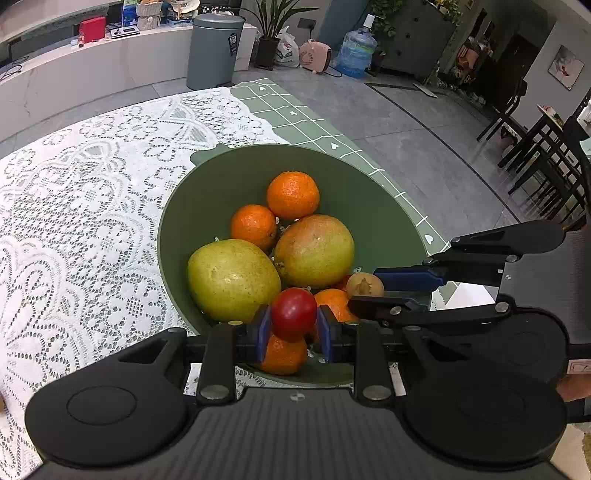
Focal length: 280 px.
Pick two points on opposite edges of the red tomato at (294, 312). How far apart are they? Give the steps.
Physical size ≈ 3.2 cm
Opposite edges: (294, 287), (294, 340)
Size in the image = 340 − 287 = 53 px
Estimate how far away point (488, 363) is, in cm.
6.1
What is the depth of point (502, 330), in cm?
9.2
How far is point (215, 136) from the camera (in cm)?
34.5
